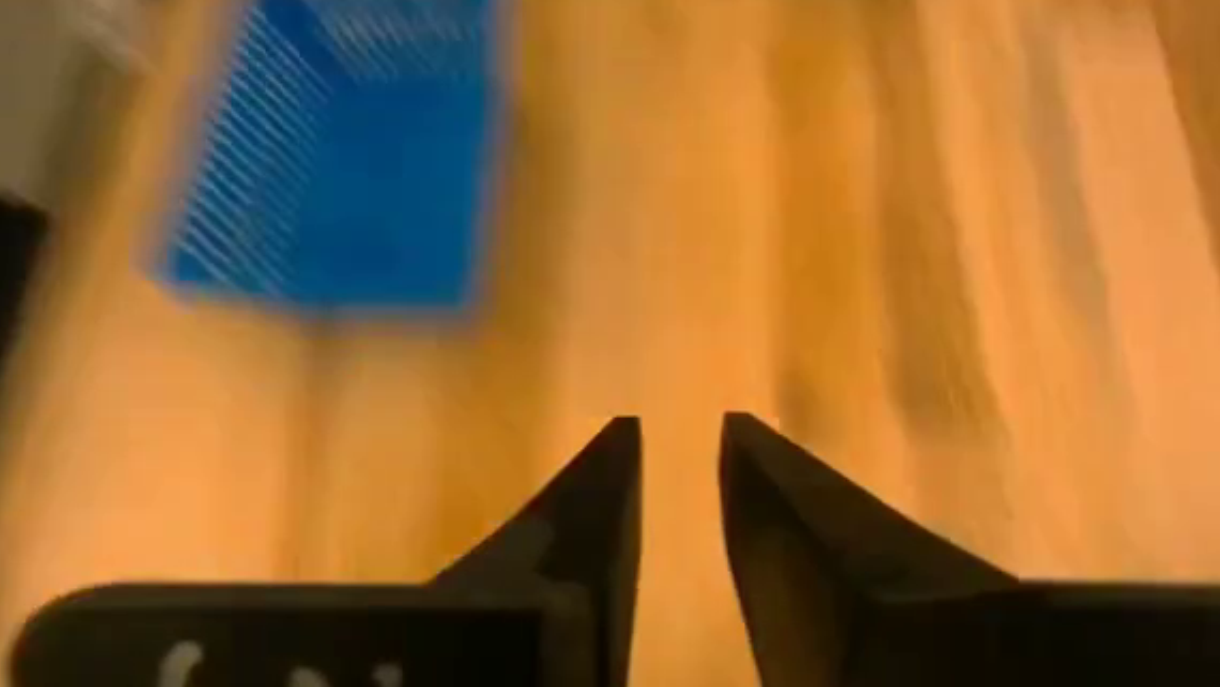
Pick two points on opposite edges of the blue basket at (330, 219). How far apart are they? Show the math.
Actual span ≈ 12.6 cm
Edge pixels: (211, 117), (492, 148)
Apparent span = √((492 - 211)² + (148 - 117)²) = 283 px
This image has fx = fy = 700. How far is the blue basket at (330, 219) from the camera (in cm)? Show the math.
Depth = focal length · actual span / apparent span = 700 · 12.6 / 283 = 31.2 cm
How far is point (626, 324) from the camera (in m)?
0.260
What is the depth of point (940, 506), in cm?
23.5
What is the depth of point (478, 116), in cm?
29.5
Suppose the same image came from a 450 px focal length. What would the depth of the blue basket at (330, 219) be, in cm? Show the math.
Depth = focal length · actual span / apparent span = 450 · 12.6 / 283 = 20.0 cm
